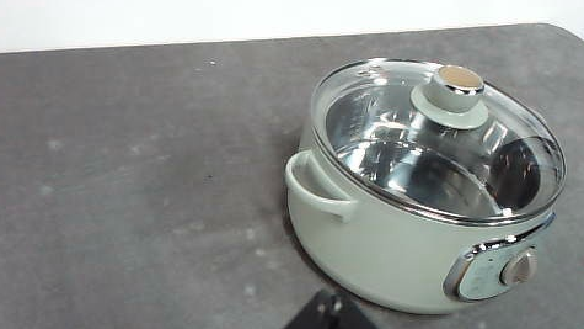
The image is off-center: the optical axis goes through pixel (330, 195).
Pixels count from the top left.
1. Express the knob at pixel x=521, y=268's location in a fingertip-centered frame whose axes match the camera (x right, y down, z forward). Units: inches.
6.3, 1.3, 13.1
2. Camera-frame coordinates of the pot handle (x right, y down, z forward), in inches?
0.3, 0.4, 17.3
